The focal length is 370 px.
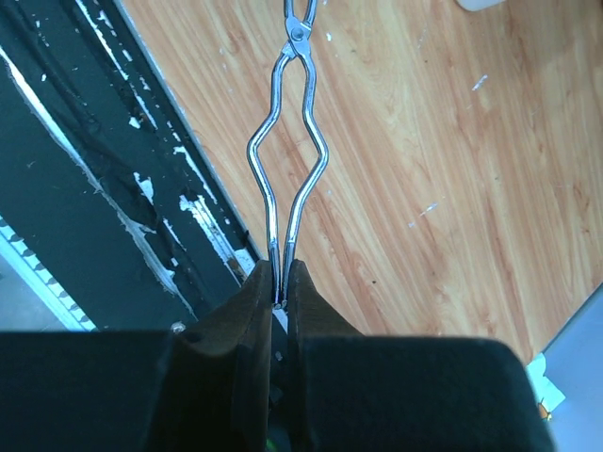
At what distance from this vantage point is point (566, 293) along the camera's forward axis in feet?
1.695

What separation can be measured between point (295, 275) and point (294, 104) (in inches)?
7.97

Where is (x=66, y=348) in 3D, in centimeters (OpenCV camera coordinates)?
(-2.1, 1.1, 3.3)

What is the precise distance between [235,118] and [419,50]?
0.195 meters

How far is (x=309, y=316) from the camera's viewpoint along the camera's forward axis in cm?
8.8

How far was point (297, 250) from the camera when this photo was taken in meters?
0.310

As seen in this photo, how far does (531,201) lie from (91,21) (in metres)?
0.486

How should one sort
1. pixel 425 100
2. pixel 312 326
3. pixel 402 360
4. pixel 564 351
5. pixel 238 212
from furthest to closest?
pixel 564 351
pixel 425 100
pixel 238 212
pixel 312 326
pixel 402 360

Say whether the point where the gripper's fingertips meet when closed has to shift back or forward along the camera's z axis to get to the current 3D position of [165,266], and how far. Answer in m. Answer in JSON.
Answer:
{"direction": "forward", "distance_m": 0.111}

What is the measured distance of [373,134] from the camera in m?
0.331

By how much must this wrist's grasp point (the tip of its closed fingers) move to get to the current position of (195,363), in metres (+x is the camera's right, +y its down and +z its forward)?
(-0.005, -0.004, -0.108)

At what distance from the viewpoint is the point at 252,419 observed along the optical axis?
6.9 centimetres

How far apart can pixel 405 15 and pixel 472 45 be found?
0.092 m

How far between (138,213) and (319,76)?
6.97 inches

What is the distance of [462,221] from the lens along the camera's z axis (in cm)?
39.9

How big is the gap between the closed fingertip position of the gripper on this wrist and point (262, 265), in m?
0.013

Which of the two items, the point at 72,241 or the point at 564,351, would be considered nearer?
the point at 72,241

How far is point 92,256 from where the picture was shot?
0.780ft

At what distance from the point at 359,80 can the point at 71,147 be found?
228 millimetres

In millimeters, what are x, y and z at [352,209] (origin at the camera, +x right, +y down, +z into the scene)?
(49, -13, 331)

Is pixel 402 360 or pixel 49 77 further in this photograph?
pixel 49 77

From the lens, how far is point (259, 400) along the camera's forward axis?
0.079 meters

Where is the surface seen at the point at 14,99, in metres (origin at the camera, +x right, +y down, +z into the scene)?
(-0.165, -0.072, 0.210)

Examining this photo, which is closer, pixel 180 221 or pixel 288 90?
pixel 180 221

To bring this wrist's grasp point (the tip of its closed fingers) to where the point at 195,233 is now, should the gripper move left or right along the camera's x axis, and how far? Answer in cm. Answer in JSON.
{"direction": "left", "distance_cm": 7.0}

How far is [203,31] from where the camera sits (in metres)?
0.255

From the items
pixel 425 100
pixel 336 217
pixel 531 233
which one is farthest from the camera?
pixel 531 233
